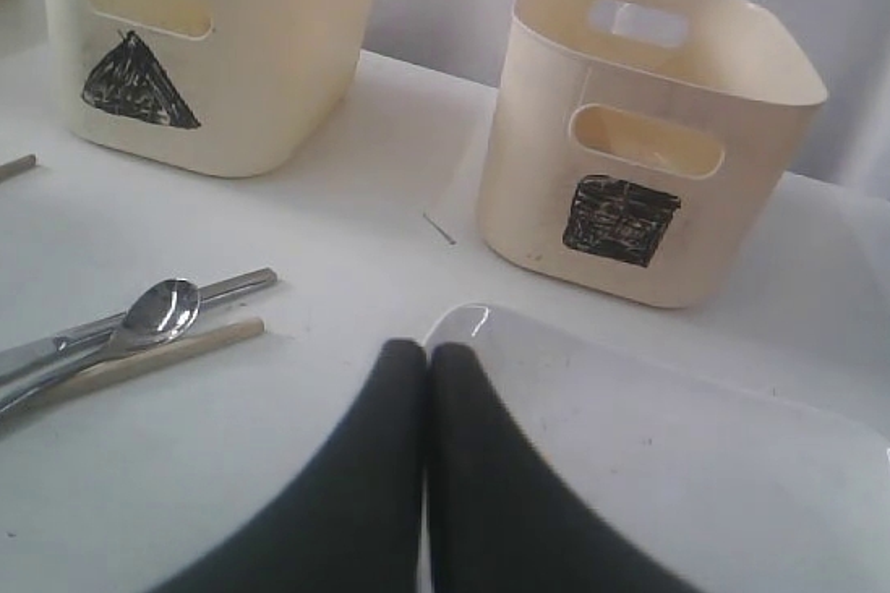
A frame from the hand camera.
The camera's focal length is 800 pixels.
<question>Which way should the camera pan to push the square bin seen at (642, 138) out of the frame as quickly as possible: right or left?</question>
<answer>Left</answer>
<question>To shove the triangle bin seen at (206, 29) toward the middle of the image, which side of it do you press on, right or left?</question>
<answer>Left</answer>
